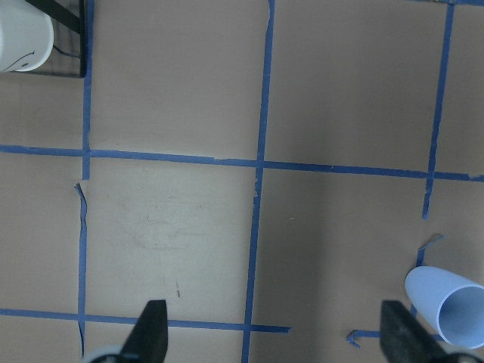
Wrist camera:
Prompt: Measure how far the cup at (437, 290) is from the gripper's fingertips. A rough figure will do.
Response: Around 36 cm

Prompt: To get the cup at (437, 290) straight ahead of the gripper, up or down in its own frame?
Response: Down

